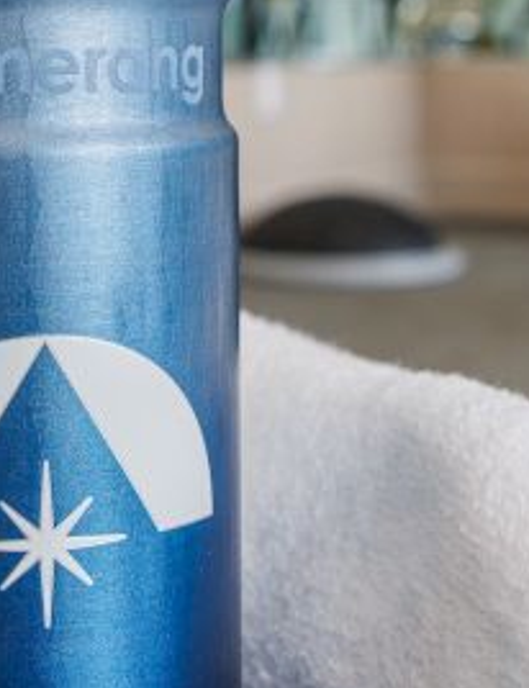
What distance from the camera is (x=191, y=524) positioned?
334 mm

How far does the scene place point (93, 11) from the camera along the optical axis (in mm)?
312

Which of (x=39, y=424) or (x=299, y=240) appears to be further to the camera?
(x=299, y=240)

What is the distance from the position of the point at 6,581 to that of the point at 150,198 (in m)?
0.07

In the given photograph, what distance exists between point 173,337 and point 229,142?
0.15 feet

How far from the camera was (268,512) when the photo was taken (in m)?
0.43

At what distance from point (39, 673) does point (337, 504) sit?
0.36 feet

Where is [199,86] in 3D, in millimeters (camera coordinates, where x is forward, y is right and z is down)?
(336, -13, -51)

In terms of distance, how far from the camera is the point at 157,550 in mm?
328

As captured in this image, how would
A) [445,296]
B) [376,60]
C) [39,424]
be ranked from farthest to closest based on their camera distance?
1. [376,60]
2. [445,296]
3. [39,424]

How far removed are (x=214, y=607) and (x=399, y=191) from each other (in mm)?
5056

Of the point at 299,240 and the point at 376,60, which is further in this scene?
the point at 376,60

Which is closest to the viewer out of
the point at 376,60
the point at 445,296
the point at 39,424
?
the point at 39,424

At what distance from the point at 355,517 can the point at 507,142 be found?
5.01 m

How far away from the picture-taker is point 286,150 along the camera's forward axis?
4.92 m

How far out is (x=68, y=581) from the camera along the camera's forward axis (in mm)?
319

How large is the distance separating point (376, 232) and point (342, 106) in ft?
5.42

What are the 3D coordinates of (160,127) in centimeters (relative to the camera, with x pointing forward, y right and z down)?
(32, -2, -4)

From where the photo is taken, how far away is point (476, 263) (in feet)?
12.7

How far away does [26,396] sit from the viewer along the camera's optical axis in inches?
12.3

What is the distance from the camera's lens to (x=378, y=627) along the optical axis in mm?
392

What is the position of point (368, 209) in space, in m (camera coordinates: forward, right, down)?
(3.63, 0.22, -0.29)
